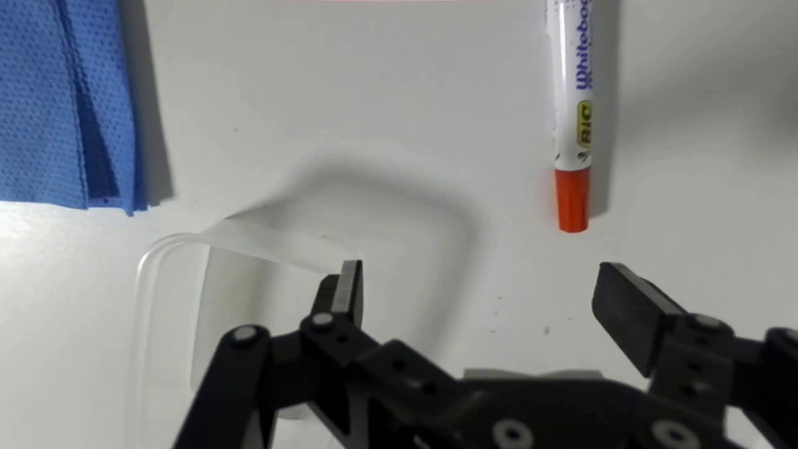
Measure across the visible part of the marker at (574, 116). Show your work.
Actual size: about 1.7 cm
Edges: (555, 116), (592, 116)
Size in pixels = 592 - 555 = 37 px
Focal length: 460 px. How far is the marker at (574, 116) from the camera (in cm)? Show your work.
Depth = focal length * actual size / size in pixels = 460 * 1.7 / 37 = 21.1 cm
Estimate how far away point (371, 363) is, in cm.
9.2
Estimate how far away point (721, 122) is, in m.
0.240
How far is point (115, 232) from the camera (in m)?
0.262
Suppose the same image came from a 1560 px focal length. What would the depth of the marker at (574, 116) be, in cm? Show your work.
Depth = focal length * actual size / size in pixels = 1560 * 1.7 / 37 = 71.7 cm
